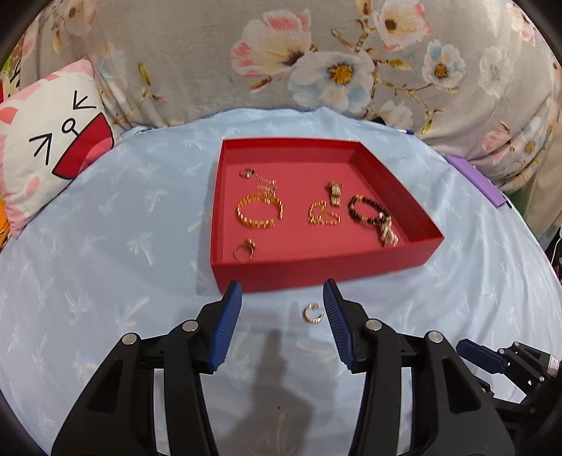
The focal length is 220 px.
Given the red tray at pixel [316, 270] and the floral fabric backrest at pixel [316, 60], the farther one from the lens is the floral fabric backrest.
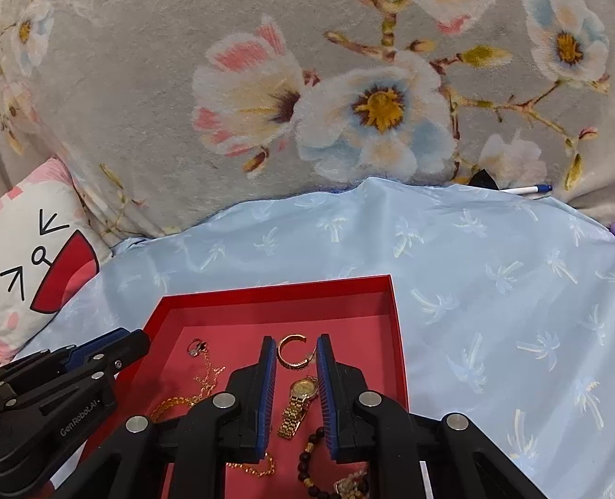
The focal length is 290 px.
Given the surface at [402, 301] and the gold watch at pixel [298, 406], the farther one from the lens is the surface at [402, 301].
